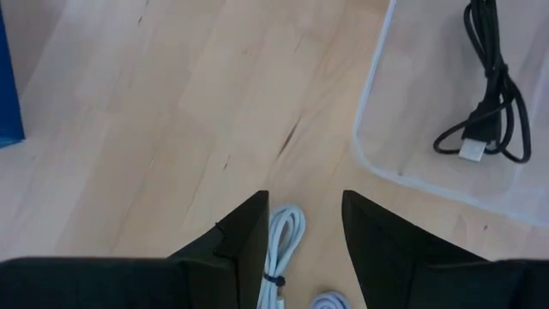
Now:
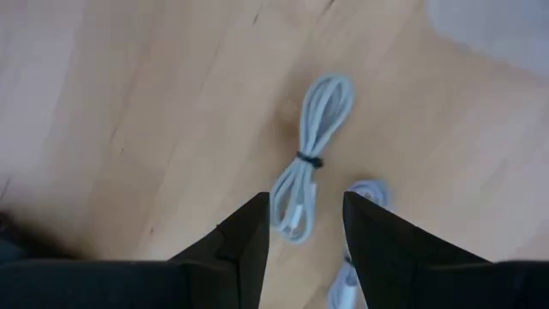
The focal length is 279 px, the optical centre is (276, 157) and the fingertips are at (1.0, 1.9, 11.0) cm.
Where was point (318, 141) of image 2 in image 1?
[280, 261]
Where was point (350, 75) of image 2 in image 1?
[302, 202]
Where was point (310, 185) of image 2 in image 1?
[276, 302]
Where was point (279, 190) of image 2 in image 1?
out of view
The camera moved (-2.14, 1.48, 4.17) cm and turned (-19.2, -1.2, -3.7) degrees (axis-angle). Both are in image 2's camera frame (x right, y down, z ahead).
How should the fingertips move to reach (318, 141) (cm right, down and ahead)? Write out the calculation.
Match in image 1: (280, 261)
Lens distortion: small
Corrected for the turn = (280, 261) rotated by (19.2, 1.2, 3.7) degrees = (282, 163)
Parallax in x = 282 − 318 = -36 px
Pixels from centre = 282 − 276 = 6 px
Depth = (focal length × move right − pixels from centre × move ahead) ÷ parallax = (279 × (-2.14) − 6 × 4.17) ÷ (-36) = (-597.06 − 25.02) ÷ (-36) = -622.08 ÷ (-36) = 17.3 cm
Right of the camera = (x − centre x) × depth ÷ focal length = (318 − 276) × 17.3 ÷ 279 = 2.6 cm
Down from the camera = (y − centre y) × depth ÷ focal length = (141 − 157) × 17.3 ÷ 279 = -1.0 cm
From the fingertips = (right, down, depth) − fingertips = (2.6, -1.0, 17.3) − (1.0, 1.9, 11.0) = (1.6, -2.9, 6.3) cm
Between the fingers? no
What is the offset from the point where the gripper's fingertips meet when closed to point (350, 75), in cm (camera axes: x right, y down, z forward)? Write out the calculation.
Match in image 1: (302, 202)
Lens distortion: small
Corrected for the turn = (302, 202) rotated by (19.2, 1.2, 3.7) degrees = (308, 109)
Parallax in x = 308 − 350 = -42 px
Pixels from centre = 308 − 276 = 32 px
Depth = (focal length × move right − pixels from centre × move ahead) ÷ parallax = (279 × (-2.14) − 32 × 4.17) ÷ (-42) = (-597.06 − 133.44) ÷ (-42) = -730.5 ÷ (-42) = 17.4 cm
Right of the camera = (x − centre x) × depth ÷ focal length = (350 − 276) × 17.4 ÷ 279 = 4.6 cm
Down from the camera = (y − centre y) × depth ÷ focal length = (75 − 157) × 17.4 ÷ 279 = -5.1 cm
From the fingertips = (right, down, depth) − fingertips = (4.6, -5.1, 17.4) − (1.0, 1.9, 11.0) = (3.6, -7.0, 6.4) cm
Between the fingers? no
